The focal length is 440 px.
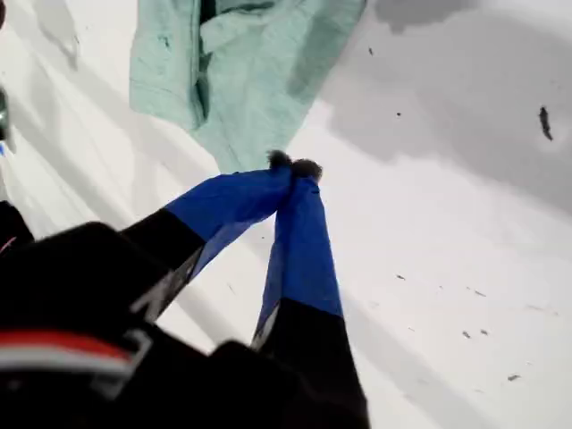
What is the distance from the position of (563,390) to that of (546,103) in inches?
5.51

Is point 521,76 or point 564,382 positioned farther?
point 564,382

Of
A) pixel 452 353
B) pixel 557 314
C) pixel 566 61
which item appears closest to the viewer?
pixel 566 61

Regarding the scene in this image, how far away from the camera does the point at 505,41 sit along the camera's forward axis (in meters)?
0.153

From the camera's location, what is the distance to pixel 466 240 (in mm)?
204

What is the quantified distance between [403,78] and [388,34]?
0.019 m

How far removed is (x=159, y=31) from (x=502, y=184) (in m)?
0.214

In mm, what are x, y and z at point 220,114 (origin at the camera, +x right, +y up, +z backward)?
(-40, 63, -279)

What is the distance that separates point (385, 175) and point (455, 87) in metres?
0.055

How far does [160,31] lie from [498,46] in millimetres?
197

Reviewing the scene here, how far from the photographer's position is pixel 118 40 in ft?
1.116

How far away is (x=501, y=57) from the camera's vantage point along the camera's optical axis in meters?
0.156

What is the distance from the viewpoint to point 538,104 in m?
0.155

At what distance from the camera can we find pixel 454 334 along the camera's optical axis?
0.238 m

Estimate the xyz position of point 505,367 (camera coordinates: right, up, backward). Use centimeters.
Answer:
(11.3, -7.8, -22.6)

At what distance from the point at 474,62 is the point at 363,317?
0.171 metres

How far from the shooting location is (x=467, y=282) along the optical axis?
215 mm

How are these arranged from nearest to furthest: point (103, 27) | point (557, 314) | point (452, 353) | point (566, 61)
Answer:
point (566, 61), point (557, 314), point (452, 353), point (103, 27)

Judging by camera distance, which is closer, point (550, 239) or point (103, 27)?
point (550, 239)

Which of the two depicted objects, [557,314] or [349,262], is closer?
[557,314]

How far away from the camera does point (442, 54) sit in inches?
6.66

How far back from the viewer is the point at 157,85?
11.78 inches

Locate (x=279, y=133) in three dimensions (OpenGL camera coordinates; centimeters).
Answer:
(-0.2, 4.6, -24.6)
